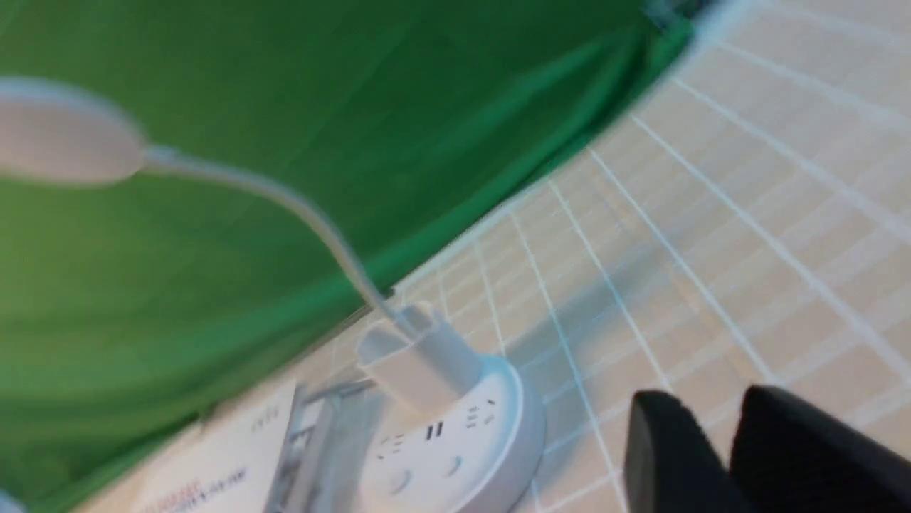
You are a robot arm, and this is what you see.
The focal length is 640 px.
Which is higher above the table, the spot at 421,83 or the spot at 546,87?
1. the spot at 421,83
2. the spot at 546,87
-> 1
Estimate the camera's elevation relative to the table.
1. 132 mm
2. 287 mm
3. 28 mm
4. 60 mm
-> 2
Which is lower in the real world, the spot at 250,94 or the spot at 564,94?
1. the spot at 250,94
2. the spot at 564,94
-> 2
